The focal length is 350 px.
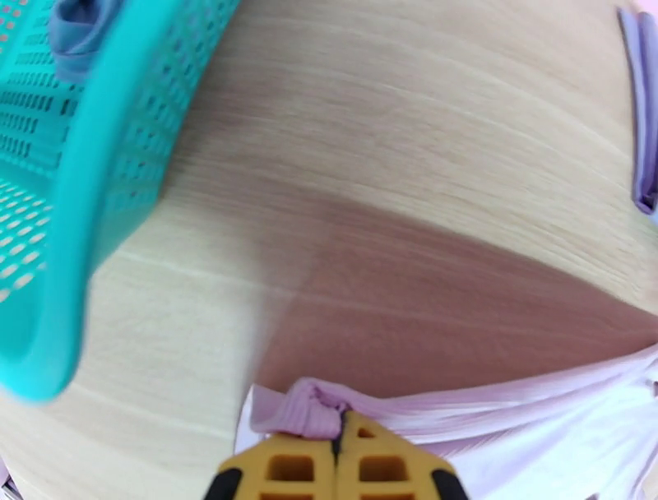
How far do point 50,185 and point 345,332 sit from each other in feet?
0.58

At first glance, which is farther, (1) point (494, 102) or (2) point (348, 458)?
(1) point (494, 102)

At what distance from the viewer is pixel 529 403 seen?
17.3 centimetres

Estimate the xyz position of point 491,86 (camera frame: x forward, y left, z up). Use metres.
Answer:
(0.150, -0.084, 0.090)

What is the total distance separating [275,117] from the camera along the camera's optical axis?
147 millimetres

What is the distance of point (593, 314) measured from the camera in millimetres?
174

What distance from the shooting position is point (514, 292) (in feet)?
0.55

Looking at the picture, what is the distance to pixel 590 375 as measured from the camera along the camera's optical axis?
17.5 cm

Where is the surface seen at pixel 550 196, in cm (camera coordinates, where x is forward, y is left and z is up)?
(16.1, -12.1, 3.3)

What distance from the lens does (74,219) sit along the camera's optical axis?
0.05 metres

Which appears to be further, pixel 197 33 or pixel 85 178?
pixel 197 33

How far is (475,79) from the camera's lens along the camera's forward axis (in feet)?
0.49

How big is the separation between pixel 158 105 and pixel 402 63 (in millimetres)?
115

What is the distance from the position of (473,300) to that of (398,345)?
45 mm

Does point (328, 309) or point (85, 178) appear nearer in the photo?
point (85, 178)

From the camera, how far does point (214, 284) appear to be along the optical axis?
0.512 ft

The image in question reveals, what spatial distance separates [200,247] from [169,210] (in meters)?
0.02

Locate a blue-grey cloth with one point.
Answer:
(77,30)
